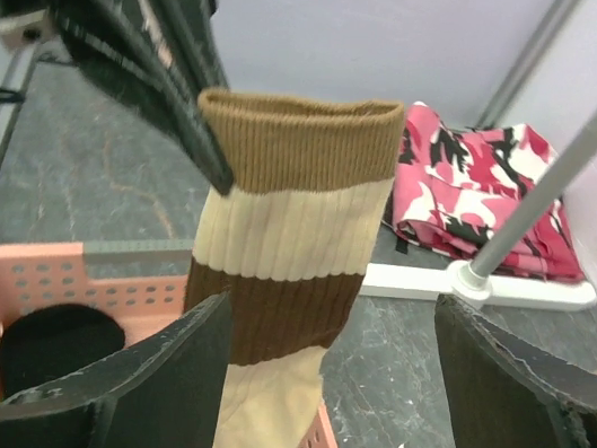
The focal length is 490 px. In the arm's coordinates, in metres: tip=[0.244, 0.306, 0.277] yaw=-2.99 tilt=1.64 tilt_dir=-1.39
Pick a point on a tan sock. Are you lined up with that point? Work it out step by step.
Tan sock: pixel (286, 236)
Where the gripper would land if lowered vertically: below the picture
Gap right in the picture ≈ -0.016 m
Gap up in the picture ≈ 0.026 m
Picture right, in the arm's axes = (cos(yaw), sin(yaw)) = (cos(-2.99), sin(-2.99)) = (-0.989, -0.151)
Picture up, in the arm's axes = (-sin(yaw), cos(yaw)) = (0.151, -0.989)
Move = gap right * picture right + gap up * picture up = -0.016 * (-0.989, -0.151) + 0.026 * (0.151, -0.989) = (0.020, -0.023) m
Target = tip + move = (0.244, 0.306) + (0.020, -0.023) = (0.264, 0.283) m
Length of the move = sqrt(0.020^2 + (-0.023)^2) = 0.030 m
Lined up (within 0.02 m)? 0.030 >= 0.02, so no
